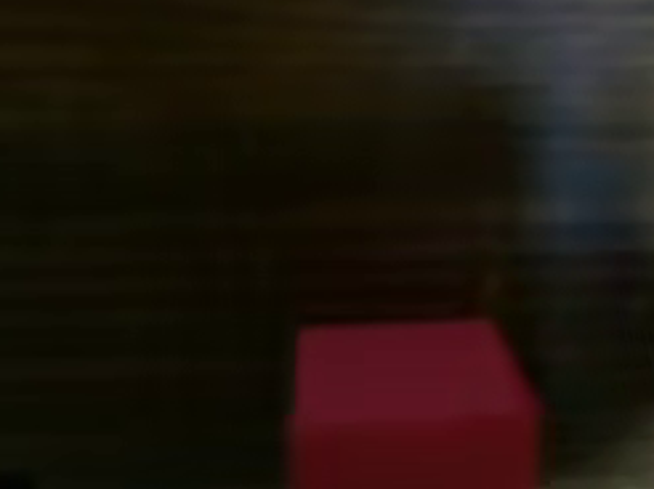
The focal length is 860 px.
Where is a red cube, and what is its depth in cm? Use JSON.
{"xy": [410, 471], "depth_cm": 8.8}
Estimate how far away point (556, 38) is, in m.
0.109
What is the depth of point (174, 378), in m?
0.113
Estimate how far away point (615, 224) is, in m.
0.115
